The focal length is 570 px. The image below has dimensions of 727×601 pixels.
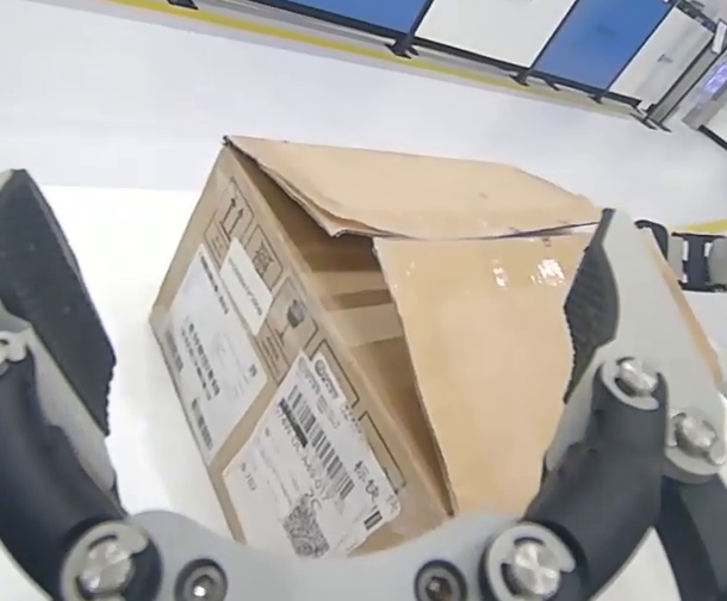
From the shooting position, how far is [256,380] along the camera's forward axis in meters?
0.32

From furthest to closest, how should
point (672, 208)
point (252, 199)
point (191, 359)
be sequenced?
point (672, 208) > point (191, 359) > point (252, 199)

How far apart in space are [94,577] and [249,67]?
228.4 centimetres

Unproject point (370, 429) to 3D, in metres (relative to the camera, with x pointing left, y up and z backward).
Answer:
(-0.003, -0.054, -0.257)

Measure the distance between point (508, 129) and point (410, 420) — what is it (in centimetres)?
318.0

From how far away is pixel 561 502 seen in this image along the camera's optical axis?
7.6 cm

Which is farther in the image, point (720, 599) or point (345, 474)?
point (345, 474)

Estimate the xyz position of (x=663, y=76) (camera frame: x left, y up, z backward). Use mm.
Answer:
(-2649, 1947, -4880)

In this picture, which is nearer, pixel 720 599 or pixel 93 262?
pixel 720 599

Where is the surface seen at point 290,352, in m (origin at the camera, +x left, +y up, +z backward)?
(0.036, -0.025, -0.291)

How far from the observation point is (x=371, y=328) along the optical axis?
28.1 cm

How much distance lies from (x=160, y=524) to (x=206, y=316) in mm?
288

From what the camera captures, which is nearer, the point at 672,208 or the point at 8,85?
the point at 8,85

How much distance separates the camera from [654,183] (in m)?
3.86

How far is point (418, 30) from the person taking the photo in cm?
309.2

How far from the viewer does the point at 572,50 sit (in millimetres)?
3979

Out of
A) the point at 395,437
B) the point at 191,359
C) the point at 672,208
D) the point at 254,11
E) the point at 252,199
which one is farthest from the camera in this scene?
the point at 672,208

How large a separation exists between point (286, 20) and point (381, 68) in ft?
1.81

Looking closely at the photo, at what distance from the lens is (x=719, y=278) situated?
480mm

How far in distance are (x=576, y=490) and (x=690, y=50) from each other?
5.89 metres

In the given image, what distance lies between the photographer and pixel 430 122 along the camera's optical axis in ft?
8.79

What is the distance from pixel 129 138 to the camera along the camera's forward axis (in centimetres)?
148.3

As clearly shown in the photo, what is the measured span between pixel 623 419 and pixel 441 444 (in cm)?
15.1
